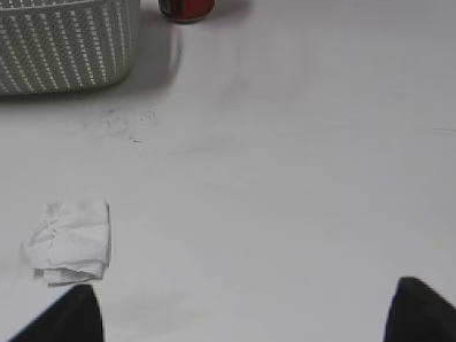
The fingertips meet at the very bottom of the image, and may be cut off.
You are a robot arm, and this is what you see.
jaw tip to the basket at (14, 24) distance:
378 mm.
